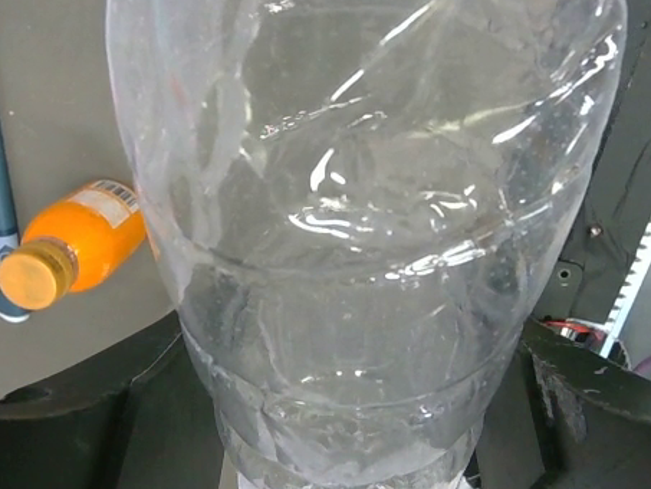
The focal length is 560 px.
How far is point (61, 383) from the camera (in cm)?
7.9
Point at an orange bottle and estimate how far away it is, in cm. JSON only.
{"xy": [82, 238], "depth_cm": 36.9}
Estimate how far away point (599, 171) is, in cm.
40.4
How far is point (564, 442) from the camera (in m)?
0.08
